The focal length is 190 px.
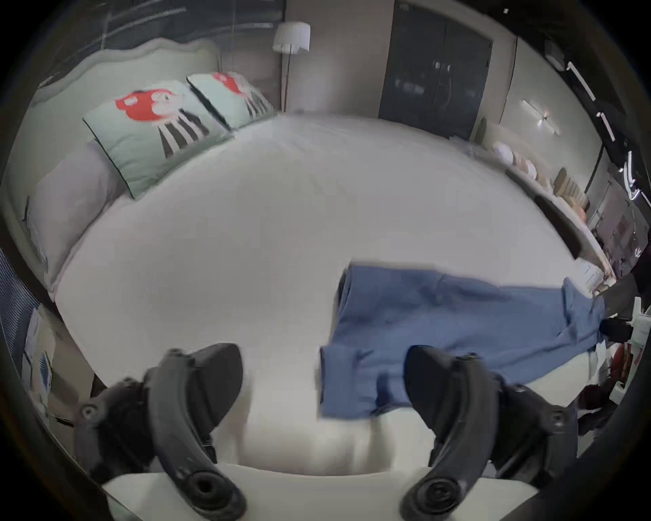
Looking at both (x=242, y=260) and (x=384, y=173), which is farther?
(x=384, y=173)

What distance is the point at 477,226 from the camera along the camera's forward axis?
0.300m

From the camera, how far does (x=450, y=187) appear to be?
1.301 ft

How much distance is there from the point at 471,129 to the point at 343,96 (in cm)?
194.3

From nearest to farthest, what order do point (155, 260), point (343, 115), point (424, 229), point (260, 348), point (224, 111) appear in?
1. point (260, 348)
2. point (155, 260)
3. point (424, 229)
4. point (224, 111)
5. point (343, 115)

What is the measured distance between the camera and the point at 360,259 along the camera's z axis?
22.4cm

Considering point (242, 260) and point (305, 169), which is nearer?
point (242, 260)

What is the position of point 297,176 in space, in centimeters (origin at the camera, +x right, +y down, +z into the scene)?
(-5.4, -16.1, 34.6)

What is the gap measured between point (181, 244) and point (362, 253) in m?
0.244

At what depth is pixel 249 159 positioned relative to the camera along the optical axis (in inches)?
15.91

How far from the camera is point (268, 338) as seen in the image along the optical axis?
0.158 metres

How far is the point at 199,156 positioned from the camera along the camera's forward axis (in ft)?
1.432

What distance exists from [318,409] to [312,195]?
0.289 meters

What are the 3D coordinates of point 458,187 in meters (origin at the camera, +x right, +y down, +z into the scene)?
(0.350, -0.192, 0.407)

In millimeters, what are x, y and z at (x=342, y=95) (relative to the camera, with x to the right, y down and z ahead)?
(215, -2185, 1936)

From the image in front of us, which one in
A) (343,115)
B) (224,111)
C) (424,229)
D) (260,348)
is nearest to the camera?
(260,348)

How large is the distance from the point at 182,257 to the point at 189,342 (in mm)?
118

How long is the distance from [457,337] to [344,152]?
48.0cm

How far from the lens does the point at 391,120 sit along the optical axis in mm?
2125

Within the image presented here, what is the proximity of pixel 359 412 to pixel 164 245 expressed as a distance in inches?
12.23

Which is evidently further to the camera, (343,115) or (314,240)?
(343,115)

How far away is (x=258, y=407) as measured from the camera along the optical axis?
11.8 centimetres

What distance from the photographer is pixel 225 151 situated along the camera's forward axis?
45.7 cm
